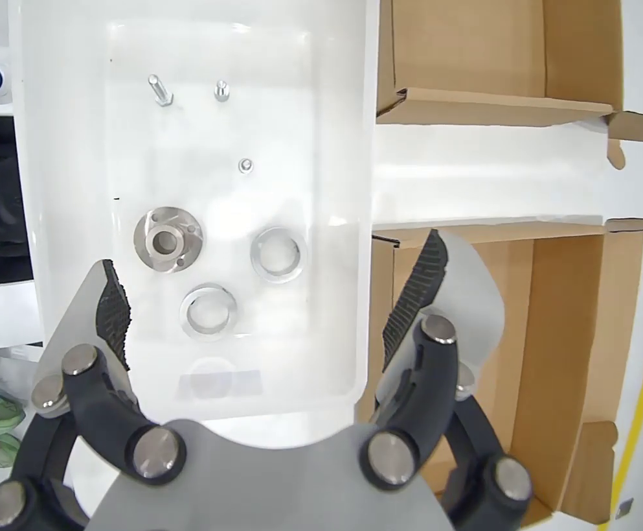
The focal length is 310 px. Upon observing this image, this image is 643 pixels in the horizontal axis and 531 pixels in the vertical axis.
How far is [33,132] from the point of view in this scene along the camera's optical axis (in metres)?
0.14

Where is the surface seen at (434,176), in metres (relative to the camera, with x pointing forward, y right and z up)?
(0.313, 0.108, 0.086)

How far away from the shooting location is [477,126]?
1.040ft

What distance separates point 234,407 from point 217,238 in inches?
5.34

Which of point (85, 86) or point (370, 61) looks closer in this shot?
point (370, 61)

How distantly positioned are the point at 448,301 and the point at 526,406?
15.26 inches

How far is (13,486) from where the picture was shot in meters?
0.06

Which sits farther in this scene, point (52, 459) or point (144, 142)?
point (144, 142)

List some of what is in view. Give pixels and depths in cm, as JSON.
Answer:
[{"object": "small nut", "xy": [247, 165], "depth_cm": 25.6}, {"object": "flange", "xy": [168, 238], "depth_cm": 24.0}, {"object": "tray", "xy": [73, 41], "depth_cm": 19.8}]

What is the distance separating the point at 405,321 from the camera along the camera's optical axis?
3.89 inches

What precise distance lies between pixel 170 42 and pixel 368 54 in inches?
6.52

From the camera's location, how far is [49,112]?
0.521ft

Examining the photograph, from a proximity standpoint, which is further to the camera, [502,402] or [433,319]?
[502,402]

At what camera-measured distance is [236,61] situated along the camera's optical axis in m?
0.24

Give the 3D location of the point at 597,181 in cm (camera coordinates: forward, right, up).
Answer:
(37.6, 31.9, 9.6)

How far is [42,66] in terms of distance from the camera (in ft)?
0.49

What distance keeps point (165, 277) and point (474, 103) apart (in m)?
0.29

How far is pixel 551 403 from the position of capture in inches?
14.18
